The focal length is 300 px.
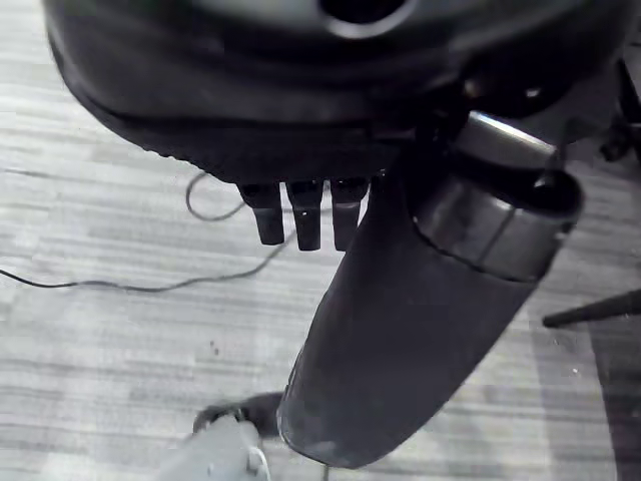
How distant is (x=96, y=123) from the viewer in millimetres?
714

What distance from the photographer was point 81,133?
699mm

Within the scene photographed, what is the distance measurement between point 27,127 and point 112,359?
58.2cm

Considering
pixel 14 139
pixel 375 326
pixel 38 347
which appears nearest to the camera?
pixel 375 326

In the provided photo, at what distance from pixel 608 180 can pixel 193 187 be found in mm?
1195

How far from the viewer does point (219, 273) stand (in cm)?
64.5

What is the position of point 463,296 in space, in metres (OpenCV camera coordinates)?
(0.027, 0.009, 0.064)

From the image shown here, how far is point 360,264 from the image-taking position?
7.3cm

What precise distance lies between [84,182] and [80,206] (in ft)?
0.20

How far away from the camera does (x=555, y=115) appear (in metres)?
0.05

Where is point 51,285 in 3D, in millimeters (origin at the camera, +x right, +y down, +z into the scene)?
(-549, 63, 582)

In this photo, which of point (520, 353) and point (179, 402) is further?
point (520, 353)

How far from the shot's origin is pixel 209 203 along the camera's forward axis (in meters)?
0.69

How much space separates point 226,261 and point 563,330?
2.687ft

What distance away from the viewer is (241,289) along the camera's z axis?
25.26 inches

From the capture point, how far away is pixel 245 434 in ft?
1.66

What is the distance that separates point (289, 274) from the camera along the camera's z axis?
2.203ft

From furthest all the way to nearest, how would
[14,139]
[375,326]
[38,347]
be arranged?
[14,139]
[38,347]
[375,326]

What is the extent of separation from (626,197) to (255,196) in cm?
122.0

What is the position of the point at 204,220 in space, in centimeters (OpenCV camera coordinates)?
(-29.2, -7.1, 67.8)

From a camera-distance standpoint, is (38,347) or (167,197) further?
(167,197)

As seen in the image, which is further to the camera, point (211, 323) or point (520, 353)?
point (520, 353)

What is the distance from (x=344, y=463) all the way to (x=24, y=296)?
0.75 m
